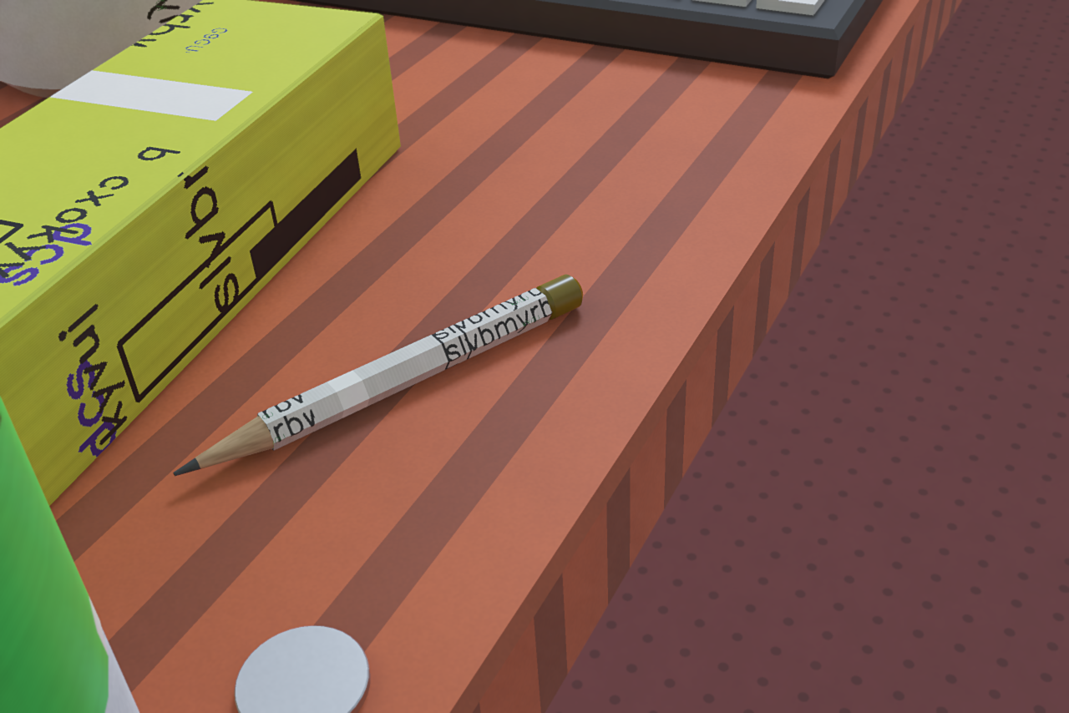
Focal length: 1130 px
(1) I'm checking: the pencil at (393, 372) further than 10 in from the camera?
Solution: no
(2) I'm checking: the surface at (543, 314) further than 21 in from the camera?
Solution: no
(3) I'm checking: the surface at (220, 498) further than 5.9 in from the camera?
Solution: yes
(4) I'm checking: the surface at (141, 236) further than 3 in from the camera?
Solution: yes
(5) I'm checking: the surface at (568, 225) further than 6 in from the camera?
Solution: yes
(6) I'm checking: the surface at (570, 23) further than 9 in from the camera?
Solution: yes
